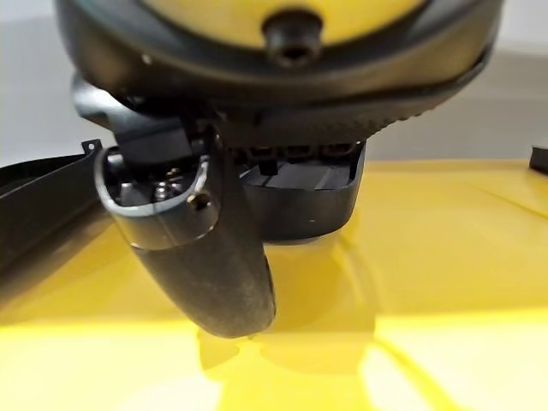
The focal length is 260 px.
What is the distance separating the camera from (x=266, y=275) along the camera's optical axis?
7.3 centimetres

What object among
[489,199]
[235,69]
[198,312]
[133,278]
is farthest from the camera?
[489,199]

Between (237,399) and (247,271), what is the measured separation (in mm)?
48

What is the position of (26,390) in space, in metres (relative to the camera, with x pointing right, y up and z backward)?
(-0.082, -0.061, -0.085)

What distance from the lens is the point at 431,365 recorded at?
9.1 cm

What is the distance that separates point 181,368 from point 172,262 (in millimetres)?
58

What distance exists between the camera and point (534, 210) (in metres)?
0.20

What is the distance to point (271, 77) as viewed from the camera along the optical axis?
0.157 ft

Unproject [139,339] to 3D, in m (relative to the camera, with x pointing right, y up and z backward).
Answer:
(-0.053, -0.051, -0.103)

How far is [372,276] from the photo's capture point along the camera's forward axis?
5.21 inches

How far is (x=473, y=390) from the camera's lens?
0.08 m

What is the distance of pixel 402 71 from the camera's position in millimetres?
48

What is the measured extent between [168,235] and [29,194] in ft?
0.57

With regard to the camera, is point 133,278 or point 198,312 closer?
point 198,312

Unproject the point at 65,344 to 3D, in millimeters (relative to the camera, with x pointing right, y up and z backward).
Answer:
(-82, -53, -102)

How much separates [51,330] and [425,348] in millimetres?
150

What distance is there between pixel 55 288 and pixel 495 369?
7.74 inches

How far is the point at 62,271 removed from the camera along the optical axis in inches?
5.86

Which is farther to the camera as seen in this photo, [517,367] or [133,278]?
[133,278]

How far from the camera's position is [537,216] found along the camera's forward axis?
0.19 m

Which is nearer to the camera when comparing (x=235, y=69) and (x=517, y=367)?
(x=235, y=69)

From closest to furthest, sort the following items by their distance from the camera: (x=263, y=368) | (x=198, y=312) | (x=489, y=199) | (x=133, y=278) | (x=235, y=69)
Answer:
(x=235, y=69) < (x=198, y=312) < (x=263, y=368) < (x=133, y=278) < (x=489, y=199)

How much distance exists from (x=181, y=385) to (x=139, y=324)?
0.04 meters
